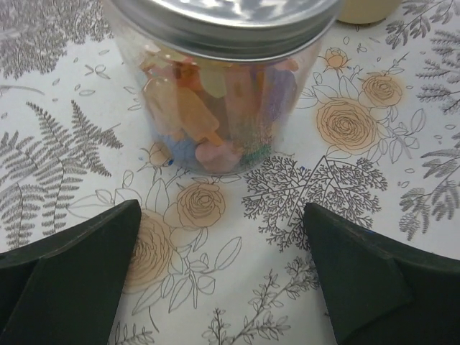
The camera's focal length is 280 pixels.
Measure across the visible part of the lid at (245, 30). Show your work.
Physical span ~ 5.8 cm
Edge pixels: (139, 30), (325, 30)
Span in pixels = 325 - 139 = 186 px
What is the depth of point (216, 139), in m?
0.128
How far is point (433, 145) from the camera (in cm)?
17.7
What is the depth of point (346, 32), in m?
0.213
